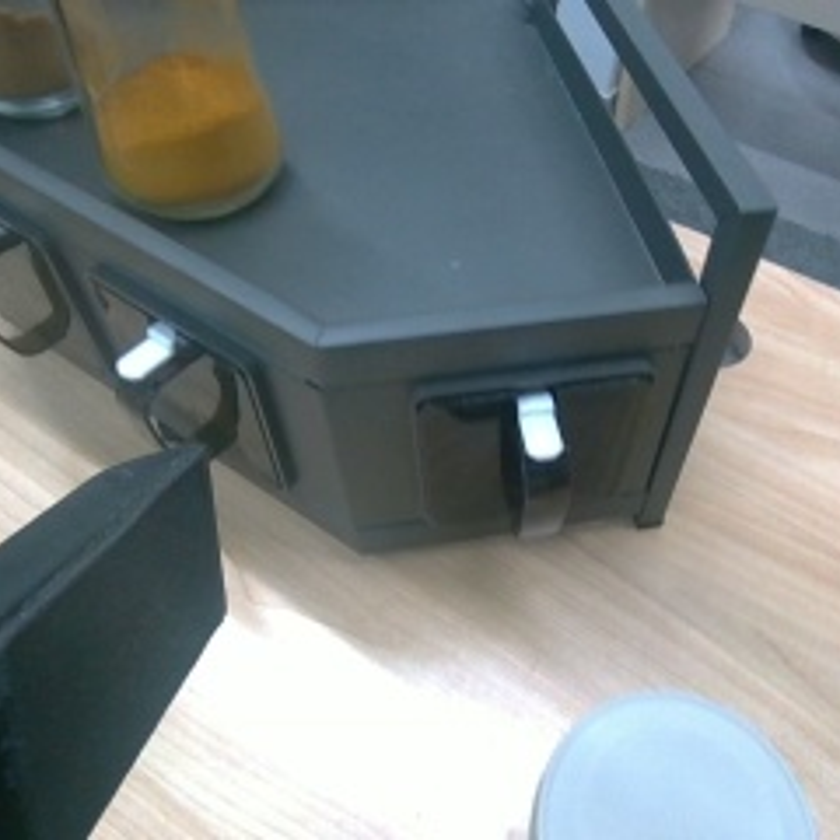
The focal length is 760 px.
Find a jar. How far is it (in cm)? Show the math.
Pixel: (162, 54)
Opposite edges: (94, 121), (252, 75)
Size in pixels = √((252 − 94)² + (121 − 75)²) = 165 px
True size ≈ 5.1 cm
Depth = focal length × true size ÷ size in pixels = 760 × 5.1 ÷ 165 = 23.5 cm
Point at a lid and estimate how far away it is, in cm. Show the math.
Pixel: (663, 771)
Opposite edges: (551, 766), (785, 766)
Size in pixels = 785 − 551 = 234 px
True size ≈ 4.5 cm
Depth = focal length × true size ÷ size in pixels = 760 × 4.5 ÷ 234 = 14.6 cm
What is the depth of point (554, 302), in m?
0.221
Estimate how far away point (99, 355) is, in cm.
31.3
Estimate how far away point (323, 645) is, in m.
0.281
